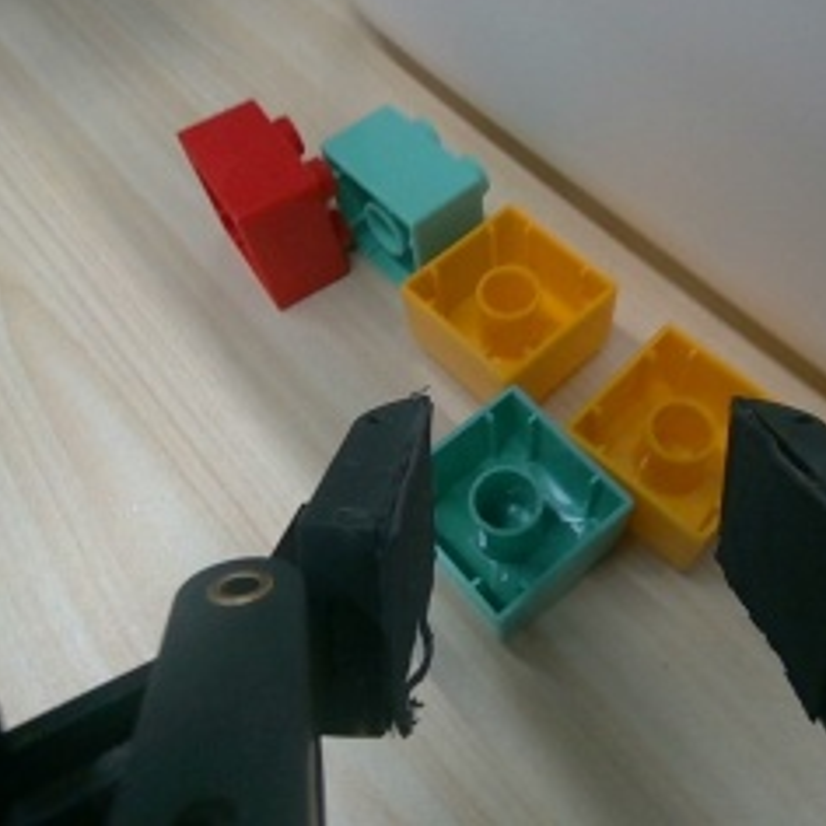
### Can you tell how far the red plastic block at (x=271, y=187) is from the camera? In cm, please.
16 centimeters.

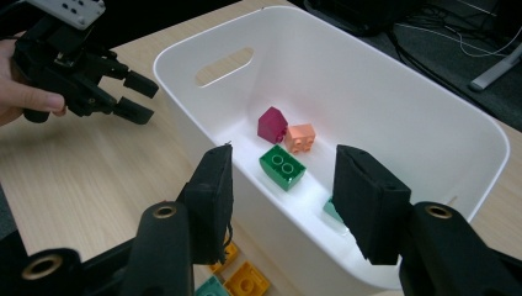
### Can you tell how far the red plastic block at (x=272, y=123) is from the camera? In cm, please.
34 centimeters.

